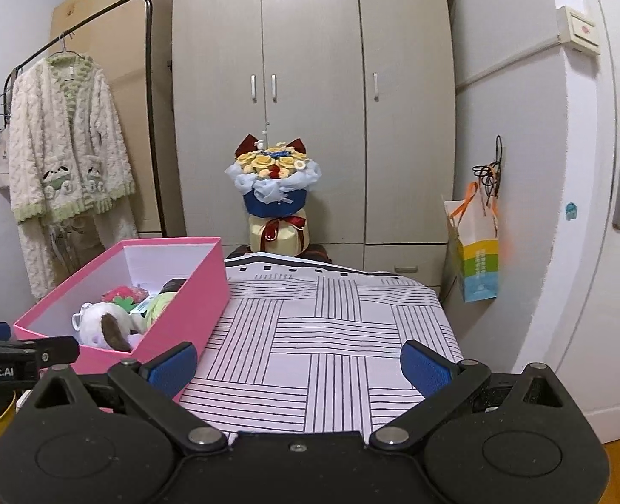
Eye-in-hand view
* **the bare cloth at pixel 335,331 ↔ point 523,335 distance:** 495 millimetres
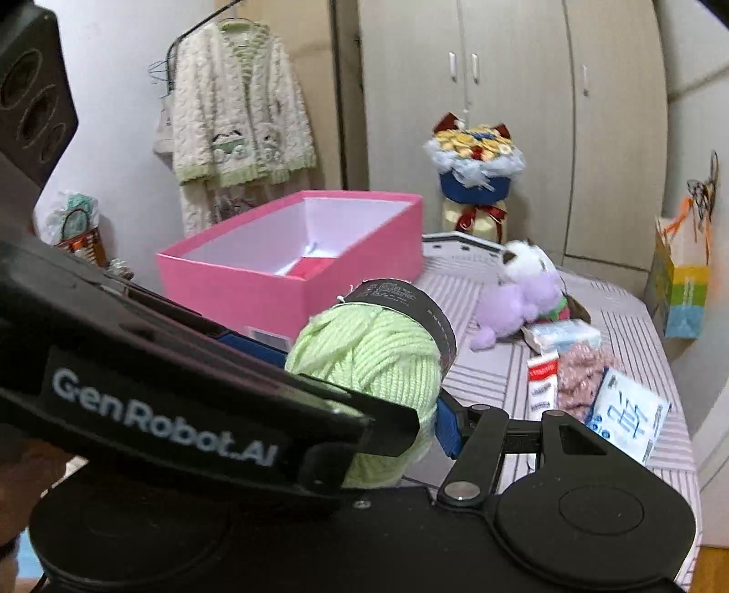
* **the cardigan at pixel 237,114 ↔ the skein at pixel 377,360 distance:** 1152 millimetres
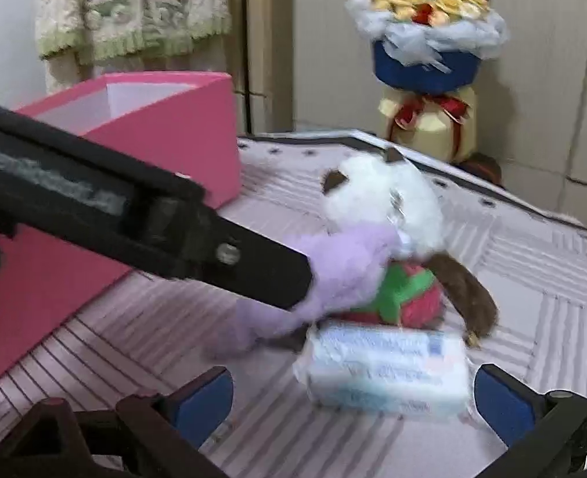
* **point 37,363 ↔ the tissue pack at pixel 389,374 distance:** 215 millimetres
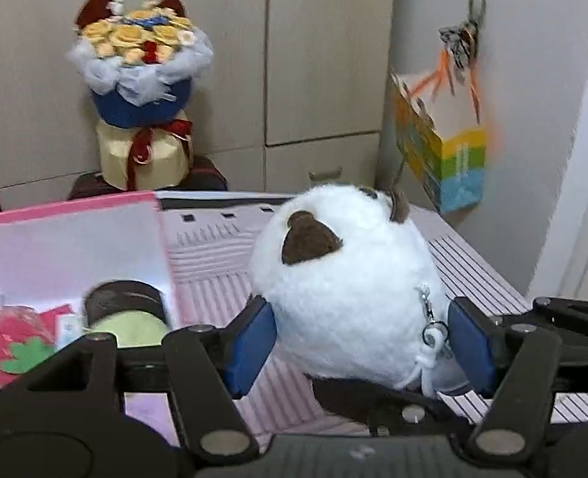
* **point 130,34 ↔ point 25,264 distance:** 484 millimetres
